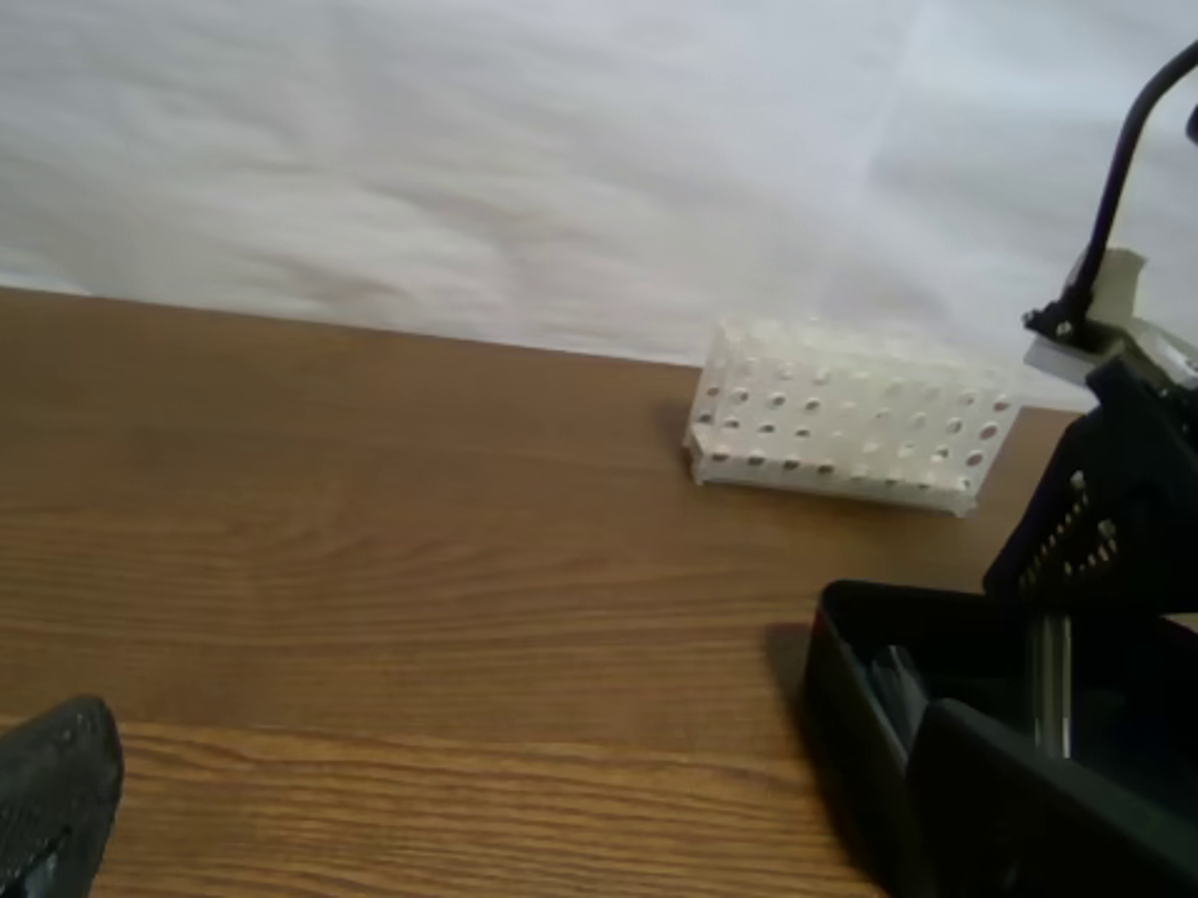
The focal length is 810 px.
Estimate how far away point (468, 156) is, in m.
0.567
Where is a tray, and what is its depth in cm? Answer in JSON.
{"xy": [864, 686], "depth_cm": 30.6}
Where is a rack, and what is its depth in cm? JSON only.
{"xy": [854, 416], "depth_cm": 47.6}
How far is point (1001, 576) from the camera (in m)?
0.332
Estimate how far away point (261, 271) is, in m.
0.608
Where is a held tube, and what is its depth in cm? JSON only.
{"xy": [1046, 679], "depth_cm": 31.4}
